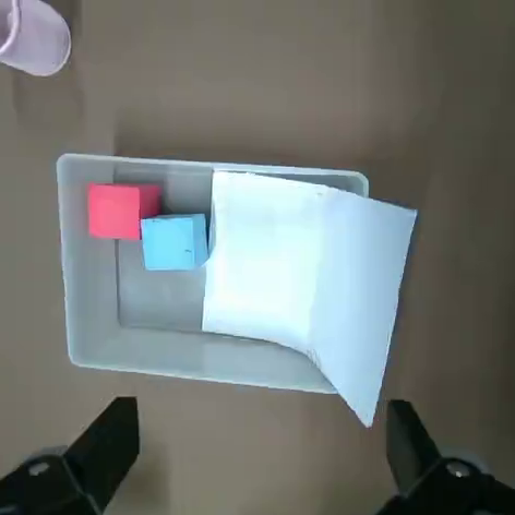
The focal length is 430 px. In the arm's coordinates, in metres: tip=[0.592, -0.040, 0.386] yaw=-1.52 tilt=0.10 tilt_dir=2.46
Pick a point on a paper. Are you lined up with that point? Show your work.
Paper: at (306, 264)
Where the gripper would land: (307, 245)
Offset right in the image ≈ -0.002 m
Offset up in the image ≈ -0.024 m
Image right, in the arm's axes = (cos(yaw), sin(yaw)) = (cos(-1.52), sin(-1.52)) = (0.051, -0.999)
Image up, in the arm's axes = (-sin(yaw), cos(yaw)) = (0.999, 0.051)
Move = offset right × image right + offset up × image up = -0.002 × (0.051, -0.999) + (-0.024) × (0.999, 0.051) = (-0.024, 0.001) m
Target = tip + move = (0.592, -0.040) + (-0.024, 0.001) = (0.568, -0.039) m
Distance to move = √((-0.024)² + 0.001²) = 0.024 m
Lined up (within 0.02 m)? 0.024 ≥ 0.02, so no
